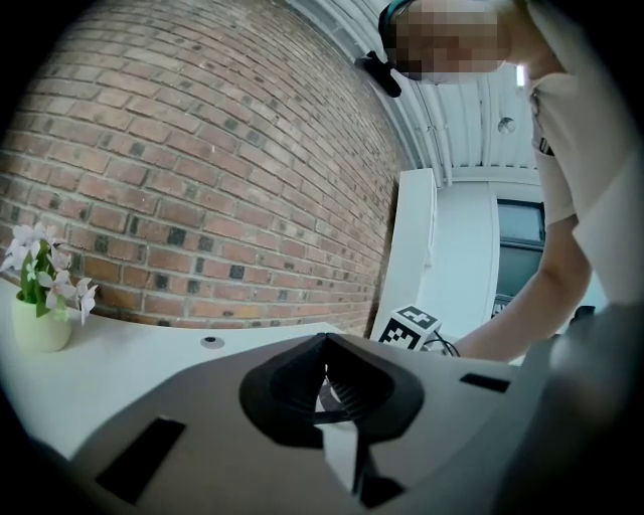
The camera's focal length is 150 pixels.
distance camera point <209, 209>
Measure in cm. 33.5 cm.
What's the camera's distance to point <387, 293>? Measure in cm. 99.0 cm.
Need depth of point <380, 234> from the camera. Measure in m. 1.035 m.
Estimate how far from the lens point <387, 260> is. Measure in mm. 1185 mm.
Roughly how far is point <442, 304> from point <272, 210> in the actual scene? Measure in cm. 210.1 cm.
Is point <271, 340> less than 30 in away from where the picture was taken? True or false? True.
